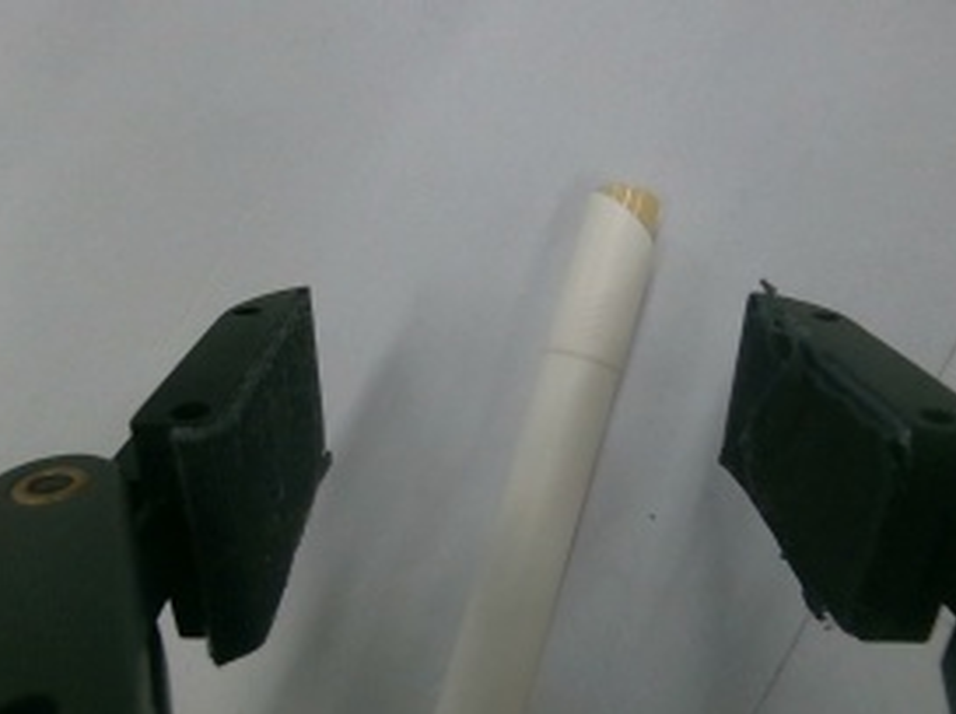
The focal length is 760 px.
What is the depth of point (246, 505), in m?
0.080
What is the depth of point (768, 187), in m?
0.123
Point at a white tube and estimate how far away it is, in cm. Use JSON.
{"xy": [509, 607], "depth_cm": 11.2}
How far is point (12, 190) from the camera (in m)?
0.130
